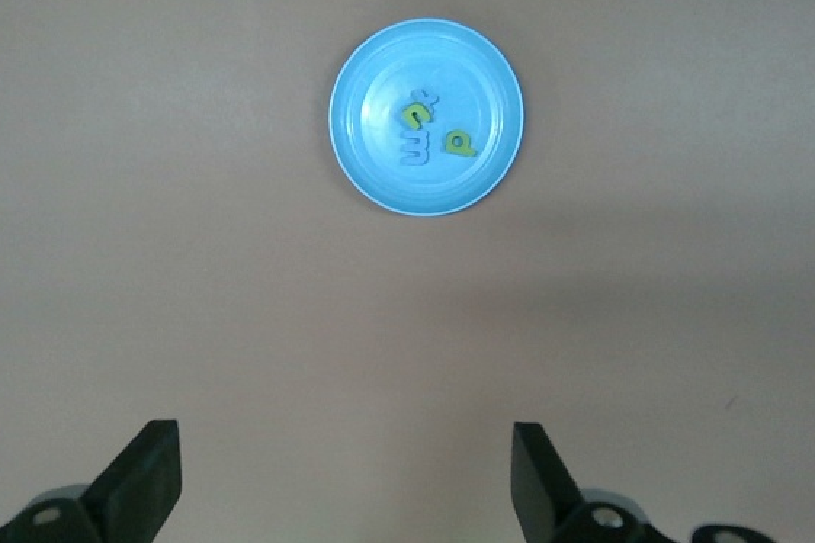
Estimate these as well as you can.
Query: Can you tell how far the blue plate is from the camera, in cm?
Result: 59.1
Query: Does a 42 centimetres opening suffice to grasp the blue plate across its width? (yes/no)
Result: Yes
